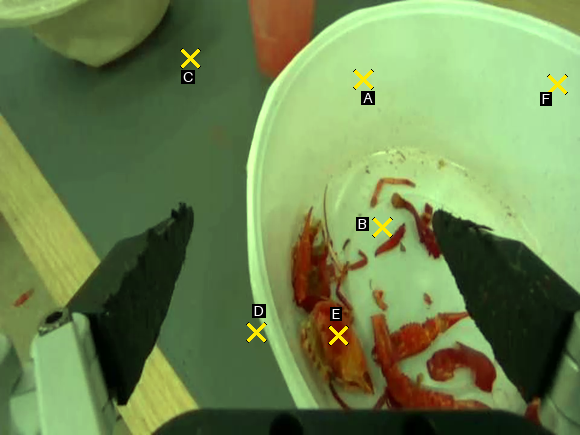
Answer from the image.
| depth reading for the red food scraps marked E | 17.5 cm |
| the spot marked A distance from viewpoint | 20.8 cm |
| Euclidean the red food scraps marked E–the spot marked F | 17.4 cm |
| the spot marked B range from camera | 23.0 cm |
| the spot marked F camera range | 17.6 cm |
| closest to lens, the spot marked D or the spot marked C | the spot marked D |
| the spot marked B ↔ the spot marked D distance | 11.3 cm |
